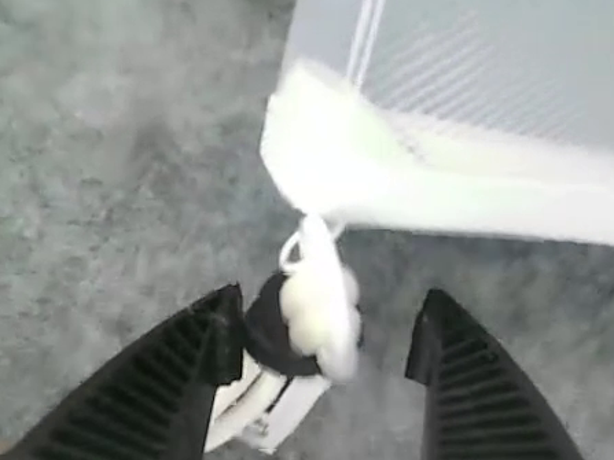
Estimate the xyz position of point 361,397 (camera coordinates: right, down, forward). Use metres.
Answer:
(0.013, 0.040, 0.152)

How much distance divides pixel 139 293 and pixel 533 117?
0.092m

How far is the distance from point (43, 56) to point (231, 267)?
0.057 meters

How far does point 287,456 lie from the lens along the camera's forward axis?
160mm

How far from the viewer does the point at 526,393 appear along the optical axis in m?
0.101

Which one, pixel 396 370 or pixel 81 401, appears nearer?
pixel 81 401

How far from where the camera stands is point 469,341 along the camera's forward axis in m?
0.114

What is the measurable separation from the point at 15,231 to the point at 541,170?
112 millimetres

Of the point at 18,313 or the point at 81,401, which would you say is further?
the point at 18,313

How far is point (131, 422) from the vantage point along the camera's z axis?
0.093 metres

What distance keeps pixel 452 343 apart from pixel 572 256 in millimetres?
41

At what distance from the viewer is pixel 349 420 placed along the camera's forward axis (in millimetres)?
155

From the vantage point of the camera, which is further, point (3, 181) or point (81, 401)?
point (3, 181)

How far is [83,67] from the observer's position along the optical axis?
0.118 m

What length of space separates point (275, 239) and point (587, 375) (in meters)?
0.080

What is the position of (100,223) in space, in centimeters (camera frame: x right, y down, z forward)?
(-4.4, -0.1, 13.3)

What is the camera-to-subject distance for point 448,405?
0.098 m

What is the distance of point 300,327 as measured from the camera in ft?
0.379

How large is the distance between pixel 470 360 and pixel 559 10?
6.6 cm

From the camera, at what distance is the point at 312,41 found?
0.381ft

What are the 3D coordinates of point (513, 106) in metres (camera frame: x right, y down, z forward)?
(0.040, -0.024, 0.122)
